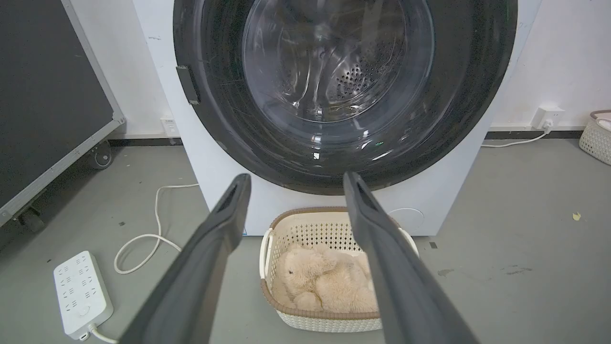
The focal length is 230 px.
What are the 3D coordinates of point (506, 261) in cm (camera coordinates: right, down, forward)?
(54.3, 25.2, 59.7)

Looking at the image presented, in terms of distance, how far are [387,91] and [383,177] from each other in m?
0.16

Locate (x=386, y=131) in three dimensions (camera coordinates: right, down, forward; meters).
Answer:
(0.155, -0.065, 0.433)

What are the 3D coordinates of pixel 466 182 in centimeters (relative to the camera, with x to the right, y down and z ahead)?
(60.4, 5.7, 84.9)

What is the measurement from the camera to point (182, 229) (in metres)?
0.74

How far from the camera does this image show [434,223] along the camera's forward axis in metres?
0.61

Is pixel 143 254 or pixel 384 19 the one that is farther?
pixel 143 254

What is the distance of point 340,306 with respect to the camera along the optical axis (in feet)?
1.48

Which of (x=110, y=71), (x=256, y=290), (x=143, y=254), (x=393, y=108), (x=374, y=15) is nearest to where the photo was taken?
(x=374, y=15)

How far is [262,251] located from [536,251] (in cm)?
74.7

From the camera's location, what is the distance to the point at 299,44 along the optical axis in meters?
0.40

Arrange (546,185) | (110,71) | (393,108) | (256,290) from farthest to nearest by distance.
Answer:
(110,71)
(546,185)
(256,290)
(393,108)

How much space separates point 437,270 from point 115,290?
83.9cm

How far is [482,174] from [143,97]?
1444 mm

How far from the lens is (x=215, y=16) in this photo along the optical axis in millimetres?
333

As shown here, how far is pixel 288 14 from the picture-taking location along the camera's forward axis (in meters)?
0.36

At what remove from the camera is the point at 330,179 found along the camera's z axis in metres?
0.47

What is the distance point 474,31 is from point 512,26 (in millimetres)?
44

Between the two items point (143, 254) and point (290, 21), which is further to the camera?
point (143, 254)

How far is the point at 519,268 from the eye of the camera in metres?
0.58

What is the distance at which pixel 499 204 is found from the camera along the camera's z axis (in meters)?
0.76

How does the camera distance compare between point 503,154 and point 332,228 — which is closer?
point 332,228

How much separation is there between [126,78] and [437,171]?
1.21 m
